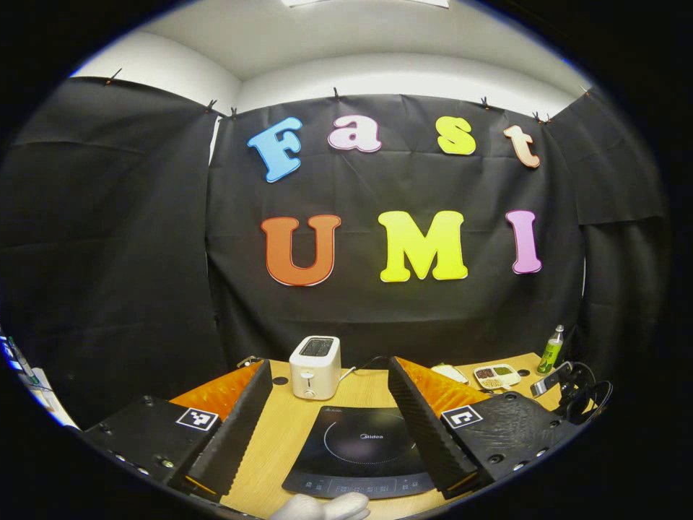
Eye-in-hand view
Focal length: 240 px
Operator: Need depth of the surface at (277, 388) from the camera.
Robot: 58 centimeters
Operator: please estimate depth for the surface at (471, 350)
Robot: 76 centimeters
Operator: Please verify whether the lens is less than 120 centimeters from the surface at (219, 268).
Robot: yes
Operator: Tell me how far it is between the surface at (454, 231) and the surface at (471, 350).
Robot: 54 centimeters
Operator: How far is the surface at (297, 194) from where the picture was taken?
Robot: 84 centimeters
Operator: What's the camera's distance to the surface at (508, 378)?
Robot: 50 centimeters
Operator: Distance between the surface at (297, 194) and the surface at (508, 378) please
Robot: 106 centimeters
